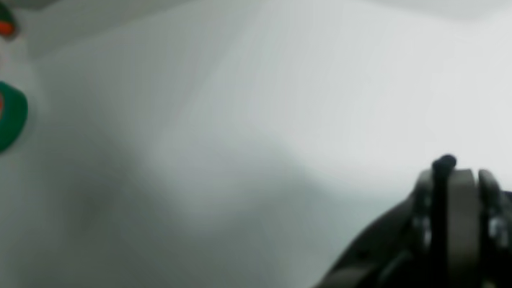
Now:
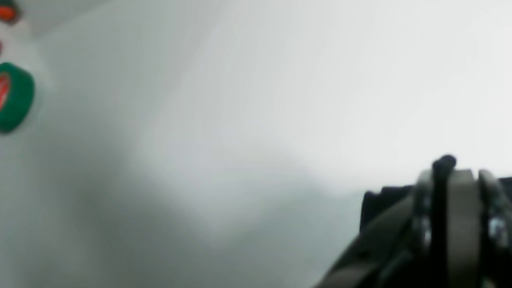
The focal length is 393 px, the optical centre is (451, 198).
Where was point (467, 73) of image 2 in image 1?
[469, 133]
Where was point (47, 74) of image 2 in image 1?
[42, 95]
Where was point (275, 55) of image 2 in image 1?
[279, 97]
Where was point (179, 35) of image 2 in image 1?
[182, 68]
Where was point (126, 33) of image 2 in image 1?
[128, 61]
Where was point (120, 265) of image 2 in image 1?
out of view
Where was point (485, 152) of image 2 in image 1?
hidden
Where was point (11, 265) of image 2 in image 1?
out of view
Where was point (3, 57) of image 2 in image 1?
out of view
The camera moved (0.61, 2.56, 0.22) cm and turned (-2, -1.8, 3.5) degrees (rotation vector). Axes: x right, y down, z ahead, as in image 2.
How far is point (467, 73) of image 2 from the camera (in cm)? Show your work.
Same point in image 1: (469, 133)
Lens distortion: small
With the camera's turn undone = (469, 133) rotated by (2, 1.8, -3.5) degrees = (477, 117)
Disparity in y = 117 - 73 = 44 px
Pixels from centre = 117 - 198 = -81 px
Depth = (focal length * move down - pixels from centre * move ahead) / disparity = (393 * 2.56 - (-81) * 0.22) / 44 = (1006.08 - (-17.82)) / 44 = 1023.9 / 44 = 23.3 cm
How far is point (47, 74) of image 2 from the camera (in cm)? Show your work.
Same point in image 1: (42, 95)
Lens distortion: too large to triangulate
Depth ~ 29.7 cm
